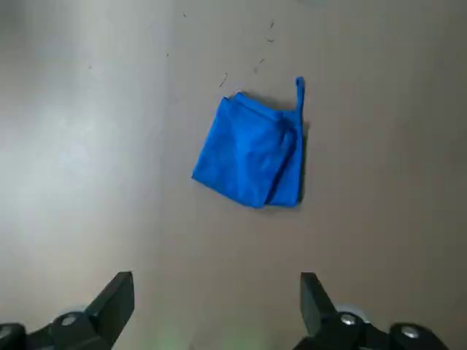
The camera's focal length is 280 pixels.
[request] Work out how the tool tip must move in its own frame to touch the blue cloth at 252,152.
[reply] 0.033 m right, 0.060 m up, 0.257 m forward
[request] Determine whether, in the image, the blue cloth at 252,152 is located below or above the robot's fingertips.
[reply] above
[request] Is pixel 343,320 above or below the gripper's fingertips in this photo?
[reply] below
